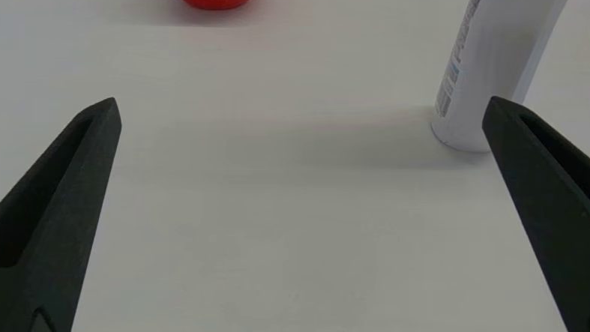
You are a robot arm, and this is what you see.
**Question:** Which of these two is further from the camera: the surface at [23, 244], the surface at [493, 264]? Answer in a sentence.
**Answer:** The surface at [493, 264] is further.

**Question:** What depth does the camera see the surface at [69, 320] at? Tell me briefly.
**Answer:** Close to 9.0 centimeters.

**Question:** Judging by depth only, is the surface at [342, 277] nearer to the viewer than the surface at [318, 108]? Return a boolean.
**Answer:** True

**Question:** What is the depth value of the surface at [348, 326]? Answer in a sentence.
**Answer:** It's roughly 20.2 centimeters from the lens.

